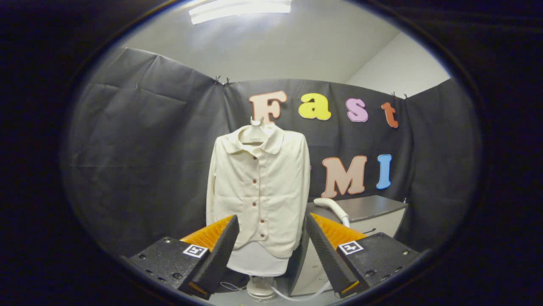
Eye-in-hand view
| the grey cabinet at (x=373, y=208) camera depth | 19.0 in |
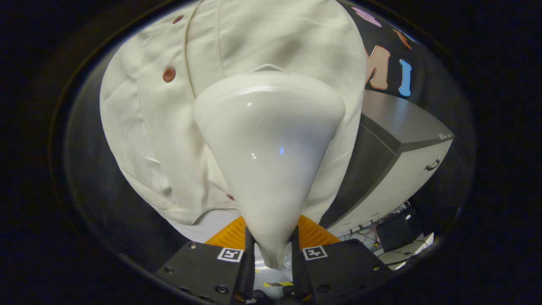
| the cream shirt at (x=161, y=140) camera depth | 4.2 in |
